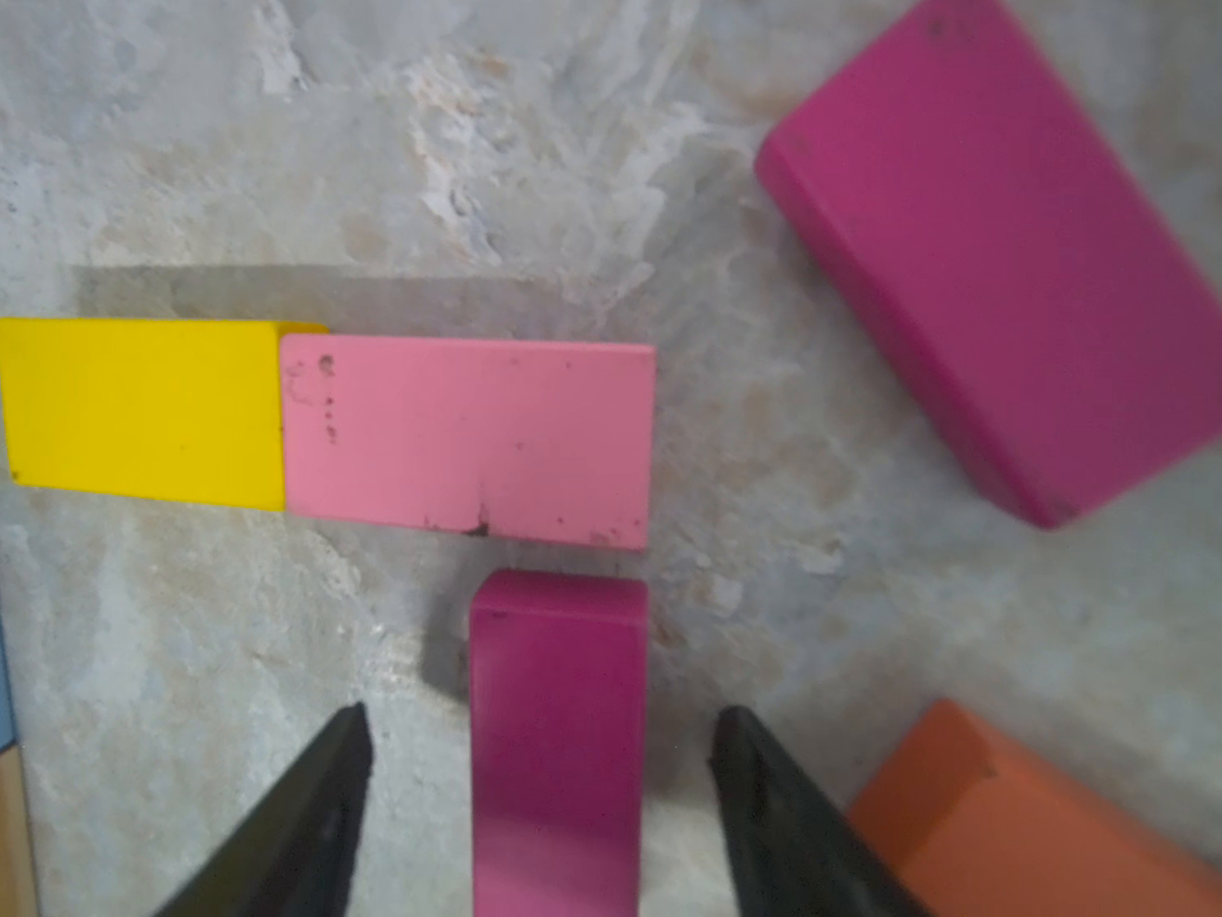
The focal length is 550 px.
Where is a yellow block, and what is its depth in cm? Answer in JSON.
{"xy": [140, 405], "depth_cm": 10.0}
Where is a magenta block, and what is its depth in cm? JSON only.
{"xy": [556, 627], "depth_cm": 8.7}
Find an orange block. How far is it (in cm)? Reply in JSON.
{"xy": [989, 832], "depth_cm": 7.7}
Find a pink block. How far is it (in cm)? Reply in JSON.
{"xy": [1049, 323], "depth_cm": 7.0}
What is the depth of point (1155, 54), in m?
0.076
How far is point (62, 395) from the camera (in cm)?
10.3
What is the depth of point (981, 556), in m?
0.087
